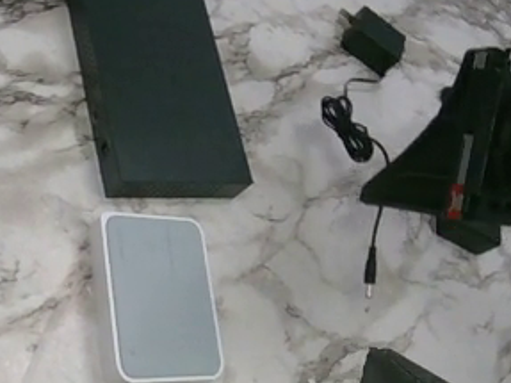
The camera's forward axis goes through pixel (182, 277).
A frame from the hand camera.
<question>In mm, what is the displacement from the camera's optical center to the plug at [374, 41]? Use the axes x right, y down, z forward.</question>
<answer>165, -202, 597</answer>
